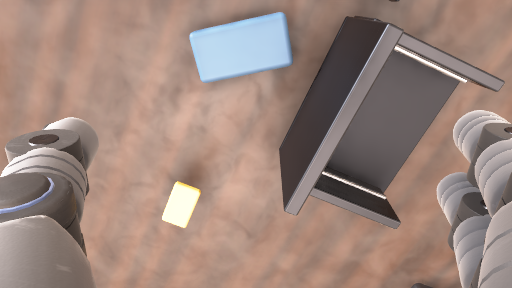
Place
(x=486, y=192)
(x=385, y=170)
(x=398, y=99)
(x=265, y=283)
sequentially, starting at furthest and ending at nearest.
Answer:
(x=265, y=283) > (x=385, y=170) > (x=398, y=99) > (x=486, y=192)

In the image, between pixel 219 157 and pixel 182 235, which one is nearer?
pixel 219 157

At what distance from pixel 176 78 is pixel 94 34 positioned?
8.8cm

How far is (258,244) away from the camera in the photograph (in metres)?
0.417

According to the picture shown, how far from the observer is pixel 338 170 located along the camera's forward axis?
1.195ft

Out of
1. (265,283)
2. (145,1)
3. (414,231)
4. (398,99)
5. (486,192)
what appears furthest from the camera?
(265,283)

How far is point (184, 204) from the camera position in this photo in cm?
34.5

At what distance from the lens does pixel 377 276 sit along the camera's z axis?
1.414 ft

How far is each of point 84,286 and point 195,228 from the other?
351 mm

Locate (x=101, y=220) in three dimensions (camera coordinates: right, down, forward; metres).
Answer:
(-0.191, 0.095, 0.410)

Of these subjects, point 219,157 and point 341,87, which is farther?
point 219,157

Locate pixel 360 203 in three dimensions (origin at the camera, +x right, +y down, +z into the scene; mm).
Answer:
(98, 56, 311)

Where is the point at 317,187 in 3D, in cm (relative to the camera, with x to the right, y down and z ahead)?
(5.6, 4.0, 30.3)

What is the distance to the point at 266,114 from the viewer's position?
0.350m

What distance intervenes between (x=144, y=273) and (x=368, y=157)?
1.063ft

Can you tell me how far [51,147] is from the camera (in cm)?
12.0

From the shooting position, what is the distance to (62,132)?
0.132 metres

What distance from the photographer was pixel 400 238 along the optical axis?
1.333 ft

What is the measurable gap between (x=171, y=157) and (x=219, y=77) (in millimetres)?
116

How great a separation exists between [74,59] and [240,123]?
17.9 cm

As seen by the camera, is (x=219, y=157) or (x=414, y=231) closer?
(x=219, y=157)

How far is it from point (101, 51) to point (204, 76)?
0.363 ft

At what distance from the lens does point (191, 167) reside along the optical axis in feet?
1.239
